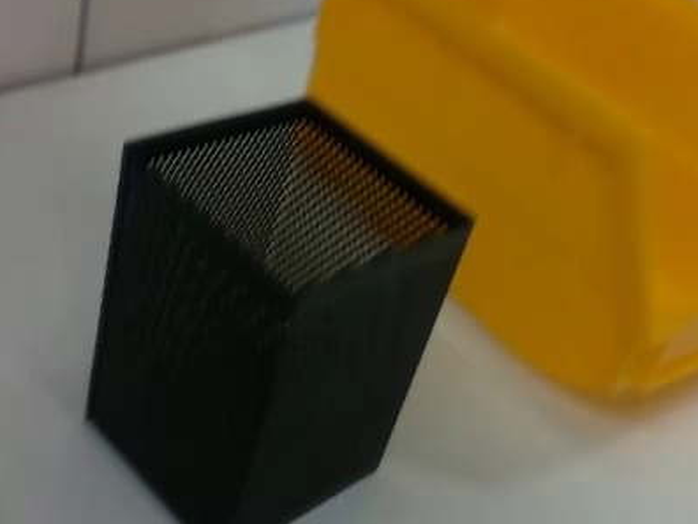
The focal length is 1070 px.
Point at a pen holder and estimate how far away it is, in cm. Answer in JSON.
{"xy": [265, 385], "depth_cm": 27.5}
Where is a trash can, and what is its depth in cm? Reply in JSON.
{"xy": [600, 170], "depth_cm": 36.5}
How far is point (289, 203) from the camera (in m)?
0.35
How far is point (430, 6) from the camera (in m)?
0.41
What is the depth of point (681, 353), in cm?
38.9
